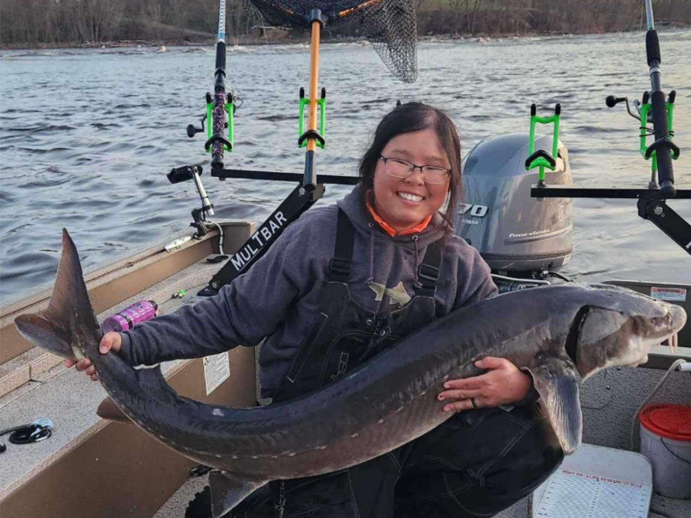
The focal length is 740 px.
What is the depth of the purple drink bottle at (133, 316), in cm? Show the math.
Opposite edges: (102, 330), (157, 304)
True size: about 23.0 cm
Apparent size = sqrt((157 - 102)^2 + (330 - 304)^2) = 61 px
Depth = focal length * true size / apparent size = 740 * 23.0 / 61 = 279.0 cm
